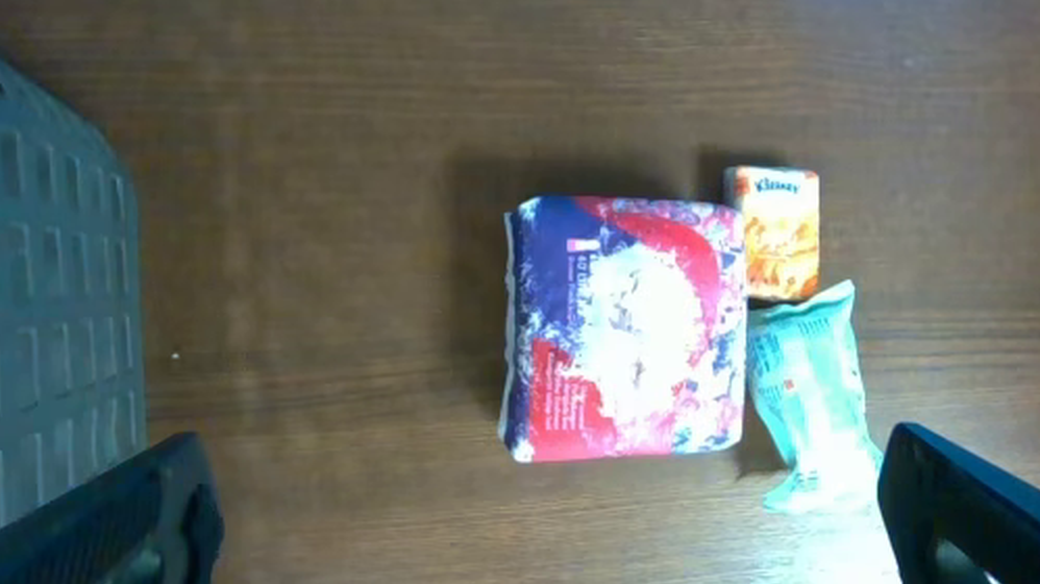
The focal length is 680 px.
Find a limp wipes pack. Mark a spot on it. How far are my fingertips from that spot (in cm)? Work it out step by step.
Where the fingertips would meet: pixel (546, 466), depth ≈ 9.5 cm
Limp wipes pack: pixel (807, 388), depth ≈ 37.2 cm
Ahead = object depth - fingertip depth = 37.2 - 9.5 = 27.7 cm
Right of the fingertips ≈ 14.1 cm
Down from the fingertips ≈ 5.6 cm
Total distance = sqrt(ahead^2 + right^2 + down^2) = sqrt(27.7^2 + 14.1^2 + 5.6^2) = 31.6 cm
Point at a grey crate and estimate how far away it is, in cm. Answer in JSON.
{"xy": [15, 405], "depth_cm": 22.9}
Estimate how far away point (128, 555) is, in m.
0.079
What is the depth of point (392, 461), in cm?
38.0
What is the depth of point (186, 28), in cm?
38.3
